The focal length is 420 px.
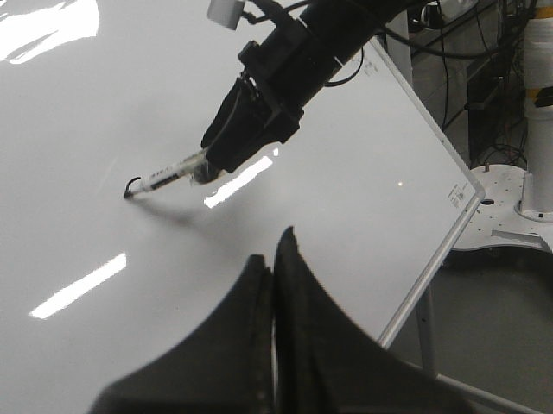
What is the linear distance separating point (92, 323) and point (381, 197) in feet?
1.36

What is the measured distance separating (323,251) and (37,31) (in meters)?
0.39

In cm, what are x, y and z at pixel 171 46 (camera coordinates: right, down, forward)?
(-12.6, -16.9, 50.8)

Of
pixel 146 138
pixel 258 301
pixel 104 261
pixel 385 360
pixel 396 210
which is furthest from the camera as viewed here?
pixel 396 210

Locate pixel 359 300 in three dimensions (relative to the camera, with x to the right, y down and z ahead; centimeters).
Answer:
(10.2, 14.0, 52.7)

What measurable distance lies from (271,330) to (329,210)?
0.47 metres

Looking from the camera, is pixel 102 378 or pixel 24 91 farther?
pixel 24 91

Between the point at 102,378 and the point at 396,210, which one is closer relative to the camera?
the point at 102,378

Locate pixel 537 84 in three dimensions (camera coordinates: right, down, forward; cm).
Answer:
(83.6, -33.1, 137.1)

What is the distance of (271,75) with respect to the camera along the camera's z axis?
0.34 metres

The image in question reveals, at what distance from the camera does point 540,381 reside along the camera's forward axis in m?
1.20

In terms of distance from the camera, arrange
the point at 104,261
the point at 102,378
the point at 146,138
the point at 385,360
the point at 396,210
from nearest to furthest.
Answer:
the point at 385,360
the point at 102,378
the point at 104,261
the point at 146,138
the point at 396,210

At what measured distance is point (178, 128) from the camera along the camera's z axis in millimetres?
473

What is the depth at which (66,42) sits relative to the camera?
17.23 inches

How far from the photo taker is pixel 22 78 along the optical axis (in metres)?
0.40

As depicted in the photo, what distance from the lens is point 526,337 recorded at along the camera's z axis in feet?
4.41

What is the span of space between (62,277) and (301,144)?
1.076 feet

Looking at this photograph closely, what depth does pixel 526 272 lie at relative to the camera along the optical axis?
5.216ft

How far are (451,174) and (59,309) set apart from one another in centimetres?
63.2

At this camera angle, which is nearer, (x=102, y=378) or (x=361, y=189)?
(x=102, y=378)

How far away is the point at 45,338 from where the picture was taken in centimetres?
33.9

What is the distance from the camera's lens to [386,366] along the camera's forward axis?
0.216 feet

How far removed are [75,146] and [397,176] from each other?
451 mm
